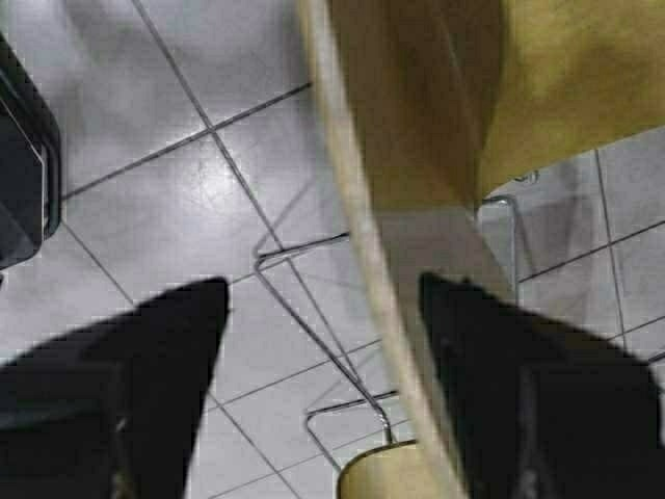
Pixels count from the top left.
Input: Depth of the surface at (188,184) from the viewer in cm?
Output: It's about 105.8 cm away.
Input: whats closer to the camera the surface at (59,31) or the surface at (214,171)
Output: The surface at (59,31), it seems.
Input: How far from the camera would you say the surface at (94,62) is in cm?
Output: The camera is 91.3 cm from the surface at (94,62).
